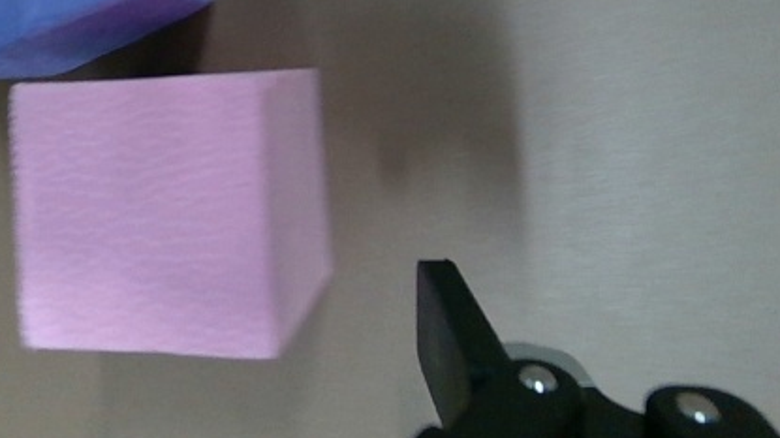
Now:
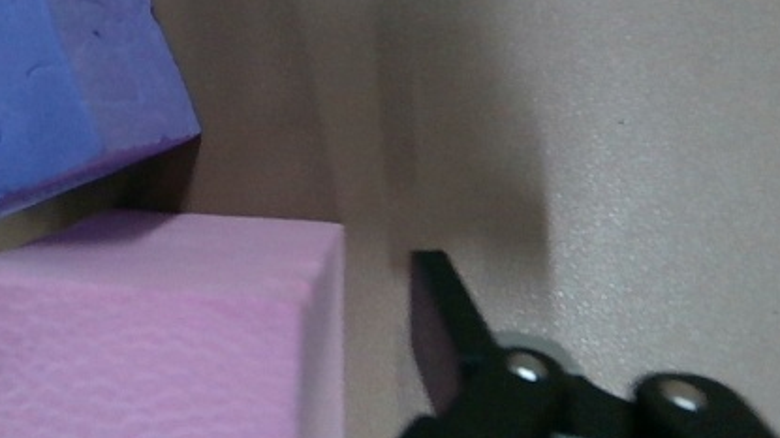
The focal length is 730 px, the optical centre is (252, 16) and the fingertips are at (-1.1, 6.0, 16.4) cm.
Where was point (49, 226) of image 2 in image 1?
[87, 77]
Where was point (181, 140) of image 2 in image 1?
[195, 4]
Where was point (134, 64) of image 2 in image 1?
out of view
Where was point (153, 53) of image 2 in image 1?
out of view
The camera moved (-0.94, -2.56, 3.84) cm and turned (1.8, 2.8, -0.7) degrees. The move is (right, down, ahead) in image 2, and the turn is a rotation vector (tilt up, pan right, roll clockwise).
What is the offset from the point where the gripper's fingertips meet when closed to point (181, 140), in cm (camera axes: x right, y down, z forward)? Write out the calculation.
In image 1: (195, 4)
Lens distortion: small
With the camera's turn undone = (195, 4) rotated by (-1.8, -2.8, 0.7) degrees = (159, 26)
Parallax in y = 26 - 140 = -114 px
Pixels from centre = 26 - 16 = 10 px
Depth = (focal length * move down - pixels from centre * move ahead) / parallax = (730 * (-2.56) - 10 * 3.84) / (-114) = (-1868.8 - 38.4) / (-114) = -1907.2 / (-114) = 16.7 cm
Right of the camera = (x - centre x) * depth / focal length = (181 - 252) * 16.7 / 730 = -1.6 cm
Down from the camera = (y - centre y) * depth / focal length = (140 - 16) * 16.7 / 730 = 2.8 cm
From the fingertips = (right, down, depth) - fingertips = (-1.6, 2.8, 16.7) - (-1.1, 6.0, 16.4) = (-0.5, -3.2, 0.3) cm
If I closed now, would that point be between the fingertips? no
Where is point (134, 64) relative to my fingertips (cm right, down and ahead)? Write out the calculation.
In image 1: out of view, so can't triangulate
Estimated depth ≈ 15.1 cm
Right of the camera = (x - centre x) * depth / focal length = (134 - 252) * 15.1 / 730 = -2.4 cm
Down from the camera = (y - centre y) * depth / focal length = (64 - 16) * 15.1 / 730 = 1.0 cm
From the fingertips = (right, down, depth) - fingertips = (-2.4, 1.0, 15.1) - (-1.1, 6.0, 16.4) = (-1.3, -5.0, -1.3) cm
If I closed now, would that point be between the fingertips? no
